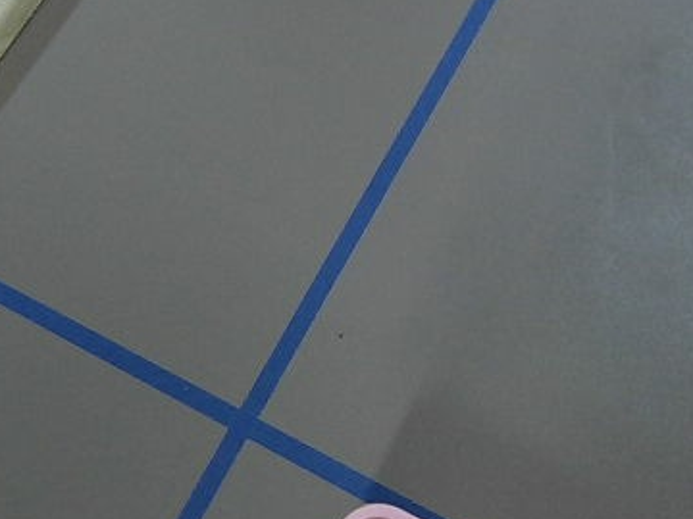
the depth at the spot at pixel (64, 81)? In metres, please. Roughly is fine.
0.50 m.
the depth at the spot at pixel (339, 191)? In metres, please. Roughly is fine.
0.44 m.
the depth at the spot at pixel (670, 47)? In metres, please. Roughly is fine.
0.44 m.
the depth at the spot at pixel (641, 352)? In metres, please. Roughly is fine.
0.39 m.
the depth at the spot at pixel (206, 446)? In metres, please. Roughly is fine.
0.41 m.
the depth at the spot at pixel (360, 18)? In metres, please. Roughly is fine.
0.47 m.
